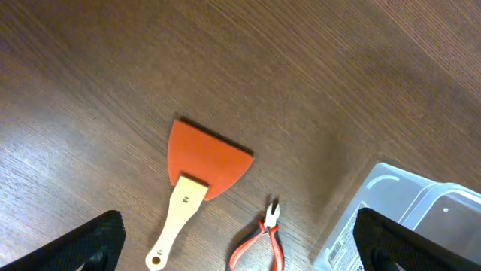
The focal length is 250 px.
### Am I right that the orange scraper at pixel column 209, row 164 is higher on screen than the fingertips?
yes

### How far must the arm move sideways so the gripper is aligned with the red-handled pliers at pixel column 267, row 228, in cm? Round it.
right: 3 cm

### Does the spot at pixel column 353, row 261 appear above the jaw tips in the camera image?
no

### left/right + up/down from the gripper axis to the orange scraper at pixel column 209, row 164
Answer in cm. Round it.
left: 4 cm; down: 8 cm

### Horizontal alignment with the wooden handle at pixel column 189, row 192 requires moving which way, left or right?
left

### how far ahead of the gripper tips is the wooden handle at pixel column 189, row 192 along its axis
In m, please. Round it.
about 0.15 m

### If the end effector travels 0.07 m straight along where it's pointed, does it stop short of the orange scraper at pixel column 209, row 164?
yes

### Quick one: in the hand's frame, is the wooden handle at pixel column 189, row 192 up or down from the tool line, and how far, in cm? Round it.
down: 11 cm

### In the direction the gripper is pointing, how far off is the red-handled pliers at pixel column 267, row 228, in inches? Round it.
about 6 in

